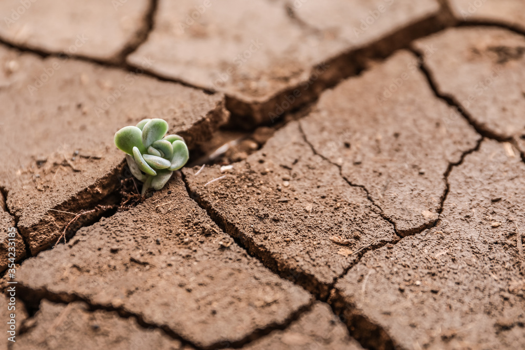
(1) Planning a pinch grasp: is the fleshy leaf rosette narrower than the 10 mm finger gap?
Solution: no
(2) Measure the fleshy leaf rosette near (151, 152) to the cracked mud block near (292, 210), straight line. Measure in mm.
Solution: 59
